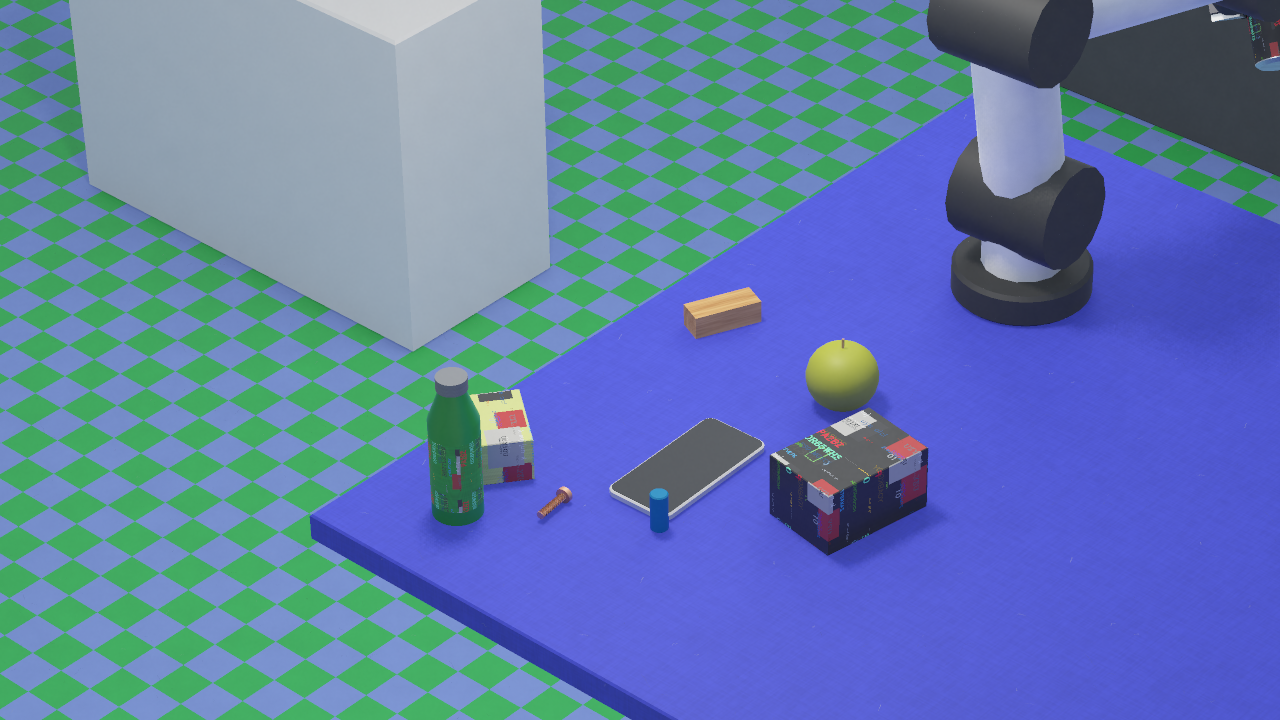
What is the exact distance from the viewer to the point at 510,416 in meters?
3.647

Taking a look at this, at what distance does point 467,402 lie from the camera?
3.526 metres

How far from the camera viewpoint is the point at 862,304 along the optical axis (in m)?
3.875

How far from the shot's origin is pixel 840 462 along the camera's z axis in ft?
11.623

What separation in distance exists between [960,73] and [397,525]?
2.436 meters

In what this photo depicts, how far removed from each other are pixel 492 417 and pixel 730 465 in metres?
0.227

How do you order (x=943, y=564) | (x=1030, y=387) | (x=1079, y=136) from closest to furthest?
(x=943, y=564)
(x=1030, y=387)
(x=1079, y=136)

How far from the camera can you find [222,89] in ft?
17.352

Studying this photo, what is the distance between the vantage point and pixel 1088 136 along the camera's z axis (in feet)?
18.672

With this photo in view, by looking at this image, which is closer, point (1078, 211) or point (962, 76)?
point (1078, 211)

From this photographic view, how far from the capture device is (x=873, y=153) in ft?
18.576

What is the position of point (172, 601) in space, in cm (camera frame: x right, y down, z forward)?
(-57.8, 29.9, 482.1)

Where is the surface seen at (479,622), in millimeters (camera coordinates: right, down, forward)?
(-144, 235, 3492)

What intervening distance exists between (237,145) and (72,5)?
0.340 m

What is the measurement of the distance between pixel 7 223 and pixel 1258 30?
2134mm

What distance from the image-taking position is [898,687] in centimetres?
338.4

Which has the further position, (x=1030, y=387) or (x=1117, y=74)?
(x=1117, y=74)
